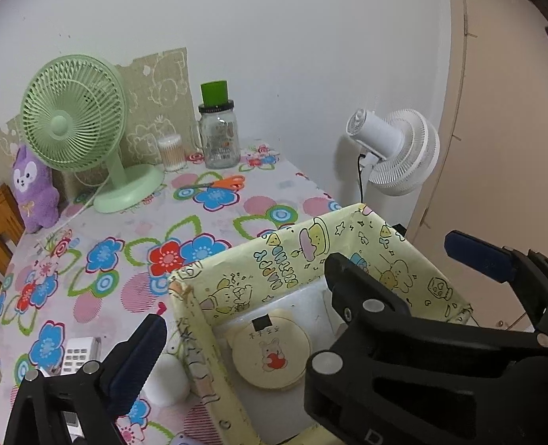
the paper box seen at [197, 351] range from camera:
123 mm
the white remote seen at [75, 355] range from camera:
170 mm
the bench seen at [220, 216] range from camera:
378 mm
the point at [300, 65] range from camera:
566 mm
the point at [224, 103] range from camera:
432 mm
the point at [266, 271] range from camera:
208 mm
